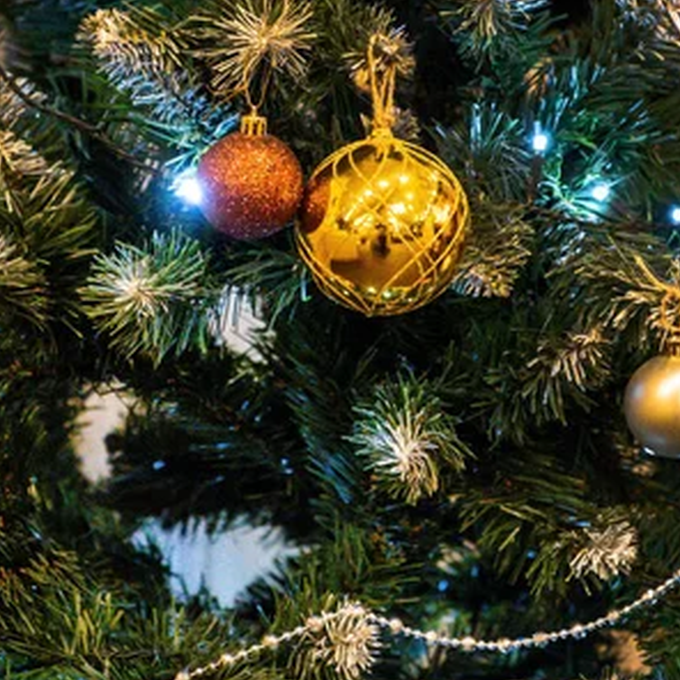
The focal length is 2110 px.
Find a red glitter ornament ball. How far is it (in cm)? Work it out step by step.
Position in the image: (249, 182)
Endpoints: (249, 240), (251, 118)
Span in the image = √((251 − 249)² + (240 − 118)²) = 122 px
Physical span ≈ 5.6 cm
Depth = focal length × physical span ÷ span in the image = 2110 × 5.6 ÷ 122 = 96.9 cm
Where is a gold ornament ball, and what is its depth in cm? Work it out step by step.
Position in the image: (382, 226)
Endpoints: (375, 313), (389, 134)
Span in the image = √((389 − 375)² + (313 − 134)²) = 180 px
Physical span ≈ 8.3 cm
Depth = focal length × physical span ÷ span in the image = 2110 × 8.3 ÷ 180 = 97.3 cm
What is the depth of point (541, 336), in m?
1.040
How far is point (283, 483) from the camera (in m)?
1.211
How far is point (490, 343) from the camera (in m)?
1.063
